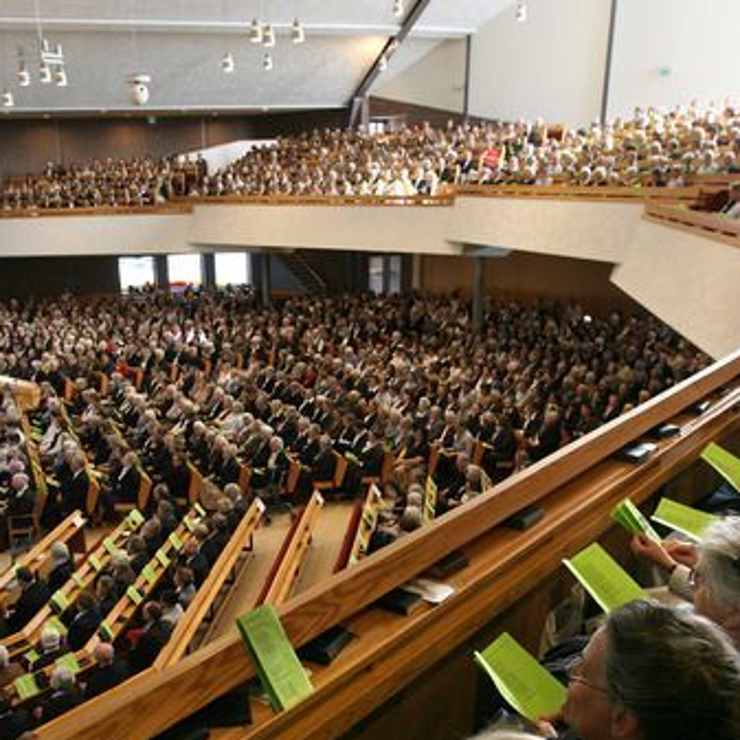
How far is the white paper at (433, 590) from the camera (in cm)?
191.3
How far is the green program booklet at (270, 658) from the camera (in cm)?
148.8
